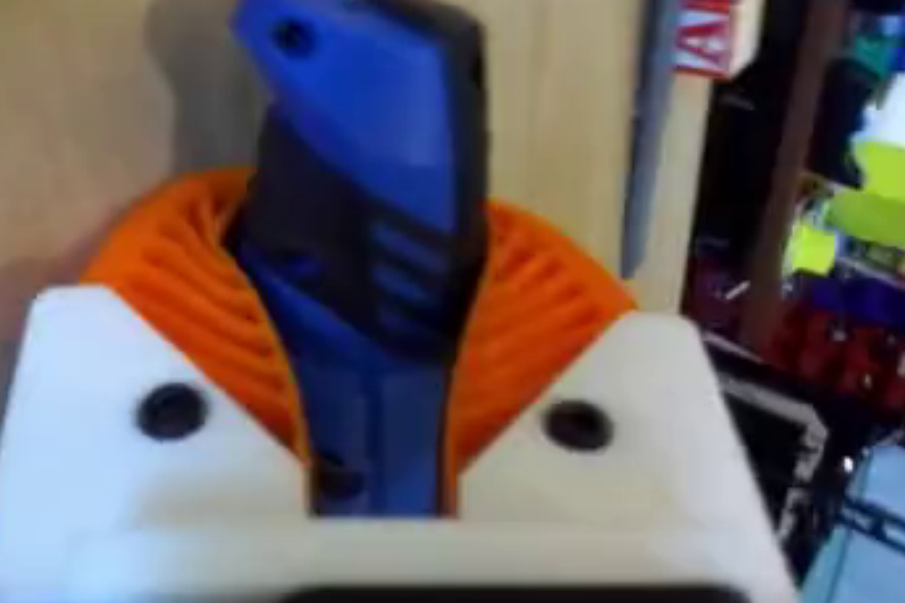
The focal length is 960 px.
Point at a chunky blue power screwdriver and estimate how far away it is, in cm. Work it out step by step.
Pixel: (365, 211)
Opposite edges: (232, 247), (483, 247)
Span in pixels = 483 − 232 = 251 px
True span ≈ 4.6 cm
Distance = focal length × true span ÷ span in pixels = 960 × 4.6 ÷ 251 = 17.6 cm
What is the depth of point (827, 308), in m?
3.339
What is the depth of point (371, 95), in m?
0.167
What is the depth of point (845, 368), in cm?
333.2
